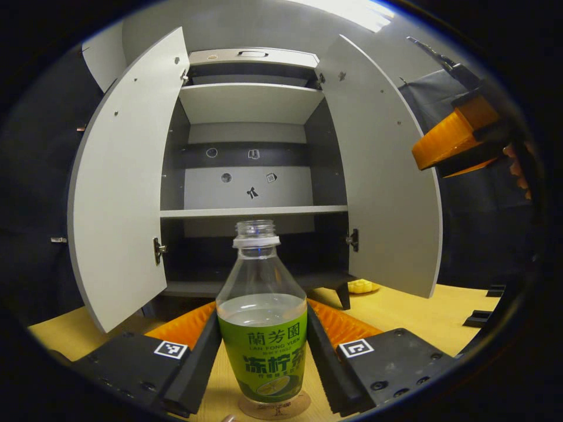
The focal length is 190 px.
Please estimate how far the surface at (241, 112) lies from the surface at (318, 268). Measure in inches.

I get 27.2 inches.

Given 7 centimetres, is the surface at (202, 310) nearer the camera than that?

no

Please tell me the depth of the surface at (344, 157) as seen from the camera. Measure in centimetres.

About 46.6 centimetres.

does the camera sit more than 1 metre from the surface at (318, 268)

no

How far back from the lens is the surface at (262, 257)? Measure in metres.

Around 0.109 metres.

